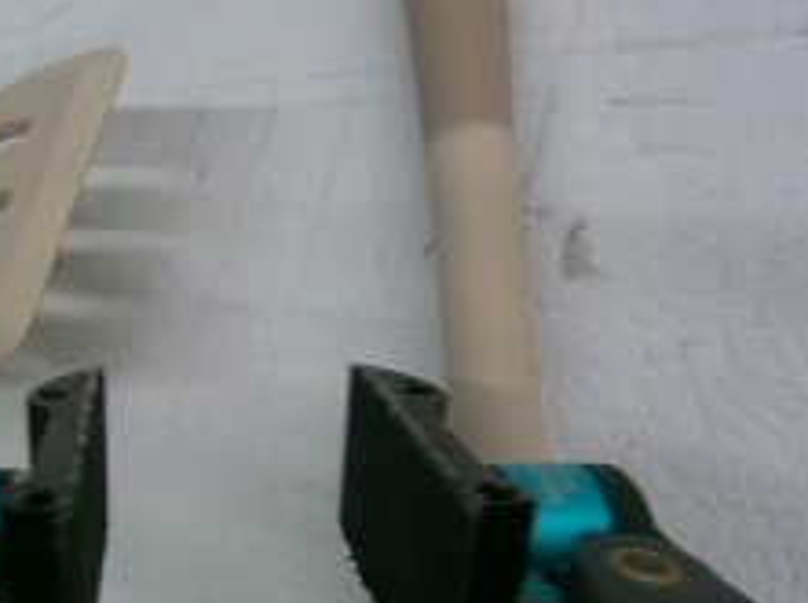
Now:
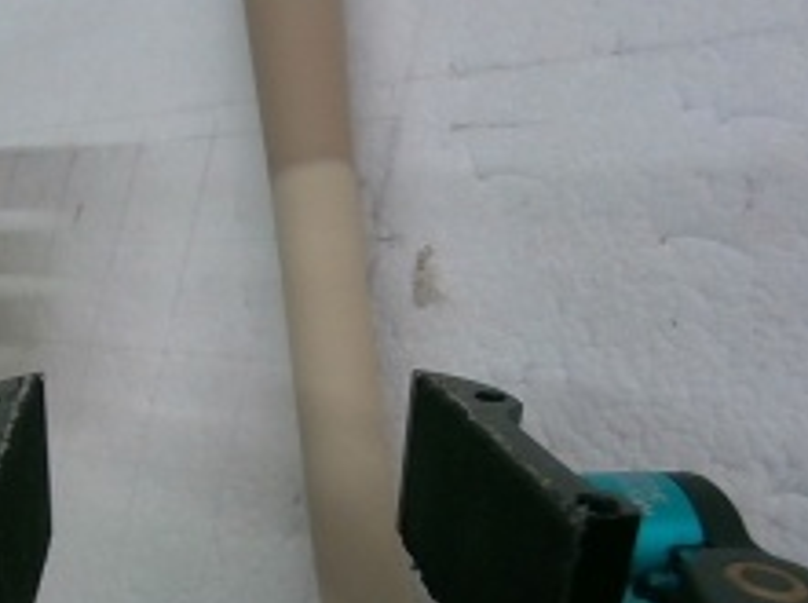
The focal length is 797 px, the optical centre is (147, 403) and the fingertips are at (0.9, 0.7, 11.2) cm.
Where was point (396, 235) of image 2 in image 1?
[546, 208]
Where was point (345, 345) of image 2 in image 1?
[491, 310]
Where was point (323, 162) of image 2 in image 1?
[477, 129]
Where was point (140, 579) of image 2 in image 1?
[252, 534]
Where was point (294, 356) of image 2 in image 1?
[434, 320]
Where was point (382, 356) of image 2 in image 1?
[528, 325]
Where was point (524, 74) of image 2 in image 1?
[697, 51]
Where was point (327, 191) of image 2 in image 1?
[479, 158]
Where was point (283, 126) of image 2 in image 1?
[436, 91]
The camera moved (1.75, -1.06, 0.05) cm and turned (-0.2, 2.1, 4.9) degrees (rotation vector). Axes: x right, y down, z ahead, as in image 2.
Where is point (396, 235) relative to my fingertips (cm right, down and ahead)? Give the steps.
Same point in image 1: (546, 208)
Lens distortion: small
Without the rotation = (546, 208) rotated by (0.2, -2.1, -4.9) degrees = (493, 177)
Shift in x = 493 - 396 = 97 px
Pixels from centre = 493 - 147 = 346 px
Depth = (focal length * move right - pixels from centre * move ahead) / shift = (797 * 1.75 - 346 * 0.05) / 97 = (1394.75 - 17.3) / 97 = 1377.45 / 97 = 14.2 cm
Right of the camera = (x - centre x) * depth / focal length = (396 - 147) * 14.2 / 797 = 4.4 cm
Down from the camera = (y - centre y) * depth / focal length = (235 - 403) * 14.2 / 797 = -3.0 cm
From the fingertips = (right, down, depth) - fingertips = (4.4, -3.0, 14.2) - (0.9, 0.7, 11.2) = (3.5, -3.7, 3.0) cm
If I closed now, would that point be between the fingertips? no
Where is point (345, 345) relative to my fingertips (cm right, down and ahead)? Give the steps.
Same point in image 1: (491, 310)
Lens distortion: small
Without the rotation = (491, 310) rotated by (0.2, -2.1, -4.9) degrees = (448, 281)
Shift in x = 448 - 345 = 103 px
Pixels from centre = 448 - 147 = 301 px
Depth = (focal length * move right - pixels from centre * move ahead) / shift = (797 * 1.75 - 301 * 0.05) / 103 = (1394.75 - 15.05) / 103 = 1379.7 / 103 = 13.4 cm
Right of the camera = (x - centre x) * depth / focal length = (345 - 147) * 13.4 / 797 = 3.3 cm
Down from the camera = (y - centre y) * depth / focal length = (345 - 403) * 13.4 / 797 = -1.0 cm
From the fingertips = (right, down, depth) - fingertips = (3.3, -1.0, 13.4) - (0.9, 0.7, 11.2) = (2.4, -1.7, 2.2) cm
If I closed now, would that point be between the fingertips? no
